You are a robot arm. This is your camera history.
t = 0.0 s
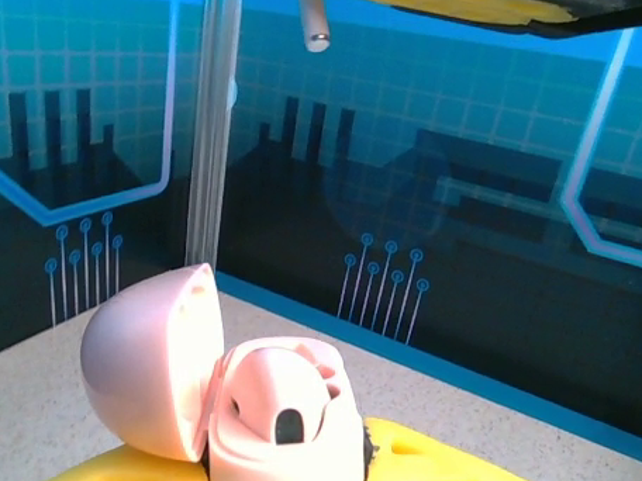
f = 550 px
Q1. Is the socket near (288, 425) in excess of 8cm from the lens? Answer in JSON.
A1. {"estimate": false}

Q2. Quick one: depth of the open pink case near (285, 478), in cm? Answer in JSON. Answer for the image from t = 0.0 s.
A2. {"estimate_cm": 6.0}

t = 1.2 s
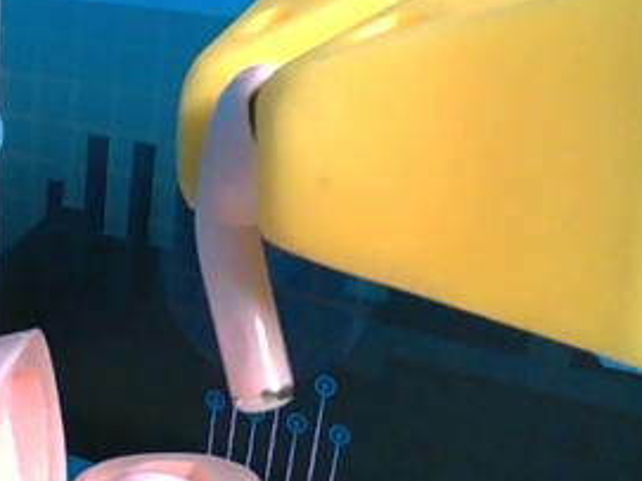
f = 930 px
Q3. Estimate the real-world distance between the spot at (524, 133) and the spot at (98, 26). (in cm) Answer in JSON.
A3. {"estimate_cm": 70.9}

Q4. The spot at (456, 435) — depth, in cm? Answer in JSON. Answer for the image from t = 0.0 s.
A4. {"estimate_cm": 62.0}

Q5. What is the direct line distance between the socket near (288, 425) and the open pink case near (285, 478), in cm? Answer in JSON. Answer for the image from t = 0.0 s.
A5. {"estimate_cm": 0.6}

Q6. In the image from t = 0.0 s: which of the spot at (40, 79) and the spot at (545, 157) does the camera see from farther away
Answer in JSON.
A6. {"estimate": "spot at (545, 157)"}

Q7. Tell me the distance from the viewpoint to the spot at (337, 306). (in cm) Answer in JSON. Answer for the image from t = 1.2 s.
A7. {"estimate_cm": 73.5}

